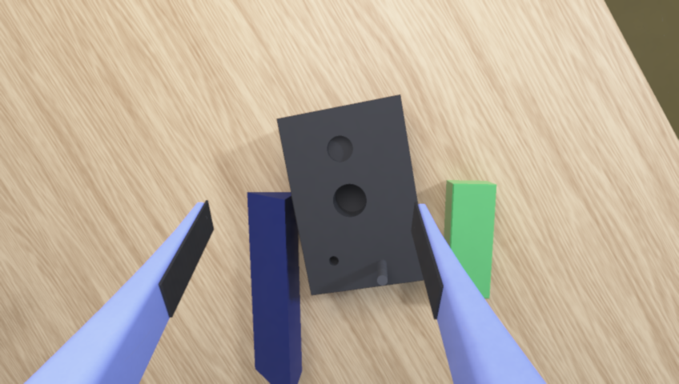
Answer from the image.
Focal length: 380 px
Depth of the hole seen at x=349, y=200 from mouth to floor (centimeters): 1.9
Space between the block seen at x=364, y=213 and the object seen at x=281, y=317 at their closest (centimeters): 0.7
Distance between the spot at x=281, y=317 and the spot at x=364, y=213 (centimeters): 9.7
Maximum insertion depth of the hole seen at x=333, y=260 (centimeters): 1.0
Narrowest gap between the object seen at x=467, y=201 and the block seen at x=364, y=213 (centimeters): 1.5
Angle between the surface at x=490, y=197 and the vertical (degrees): 89
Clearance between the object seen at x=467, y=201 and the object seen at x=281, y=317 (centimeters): 10.6
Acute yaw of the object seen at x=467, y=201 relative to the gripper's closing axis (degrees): 90
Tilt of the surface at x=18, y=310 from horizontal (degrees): 0
